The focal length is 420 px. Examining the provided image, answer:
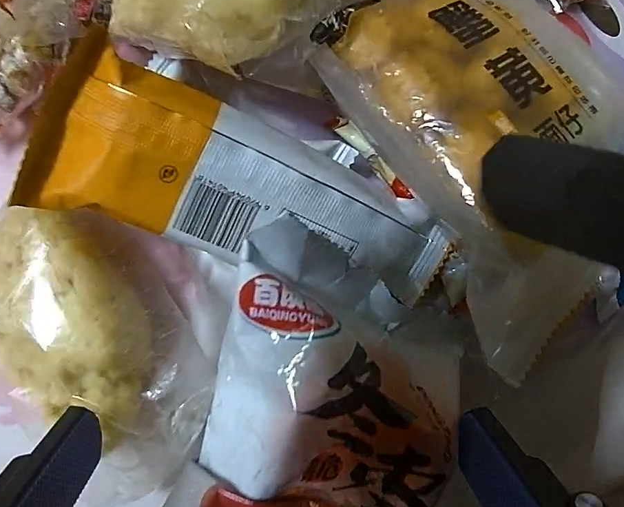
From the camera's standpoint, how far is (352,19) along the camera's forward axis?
0.116 meters

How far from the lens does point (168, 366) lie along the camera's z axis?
14.0 cm

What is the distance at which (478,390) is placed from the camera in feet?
0.514

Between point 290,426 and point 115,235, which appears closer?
point 290,426

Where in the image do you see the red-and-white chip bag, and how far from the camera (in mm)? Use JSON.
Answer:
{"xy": [318, 445], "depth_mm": 92}

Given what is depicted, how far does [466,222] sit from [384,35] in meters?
0.059

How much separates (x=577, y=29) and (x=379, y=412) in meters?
0.239

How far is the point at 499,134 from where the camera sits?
0.342 ft

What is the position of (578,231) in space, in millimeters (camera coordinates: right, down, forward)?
(49, -5, 68)

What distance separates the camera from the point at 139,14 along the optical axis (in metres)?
0.106

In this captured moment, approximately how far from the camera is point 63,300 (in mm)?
110

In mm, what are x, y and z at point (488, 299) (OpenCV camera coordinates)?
(48, 12, 108)

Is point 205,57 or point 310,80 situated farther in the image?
point 310,80

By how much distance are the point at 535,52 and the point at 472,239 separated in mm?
65

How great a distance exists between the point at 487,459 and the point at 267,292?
0.069 metres

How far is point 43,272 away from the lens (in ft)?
0.358

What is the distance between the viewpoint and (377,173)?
0.477 feet

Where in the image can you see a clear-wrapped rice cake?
(56, 306)

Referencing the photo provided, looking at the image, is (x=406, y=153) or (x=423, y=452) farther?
(x=406, y=153)
